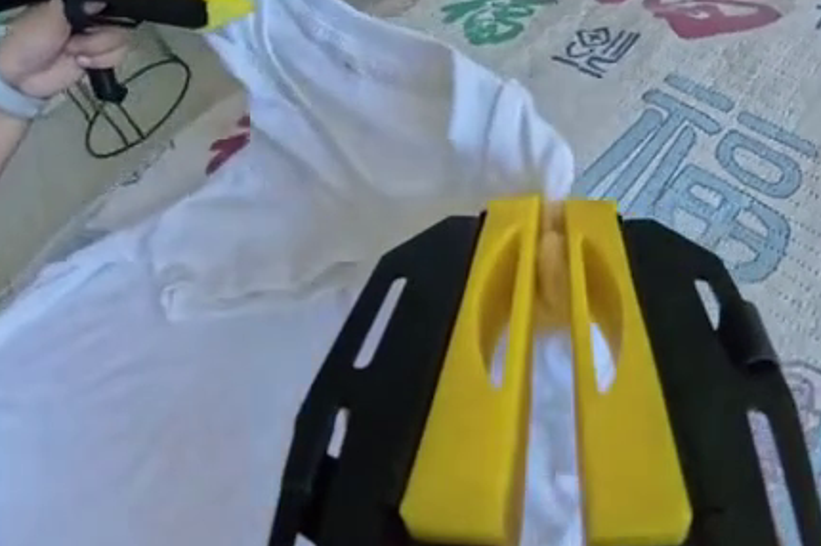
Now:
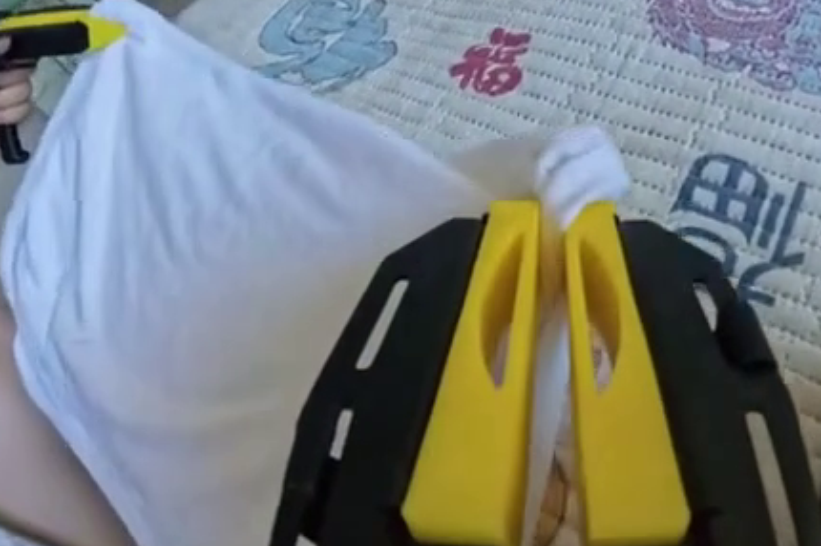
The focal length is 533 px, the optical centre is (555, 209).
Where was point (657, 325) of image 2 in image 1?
on the gripper
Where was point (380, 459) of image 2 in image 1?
on the gripper
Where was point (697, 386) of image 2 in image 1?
on the gripper
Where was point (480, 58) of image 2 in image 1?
hidden
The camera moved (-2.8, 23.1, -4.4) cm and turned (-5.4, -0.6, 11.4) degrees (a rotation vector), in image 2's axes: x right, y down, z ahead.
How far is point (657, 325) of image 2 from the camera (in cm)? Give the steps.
Match in image 1: it moves with the camera, so can't triangulate
Depth: about 8.3 cm
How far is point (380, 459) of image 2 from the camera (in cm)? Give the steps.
Match in image 1: it moves with the camera, so can't triangulate
Depth: about 6.4 cm
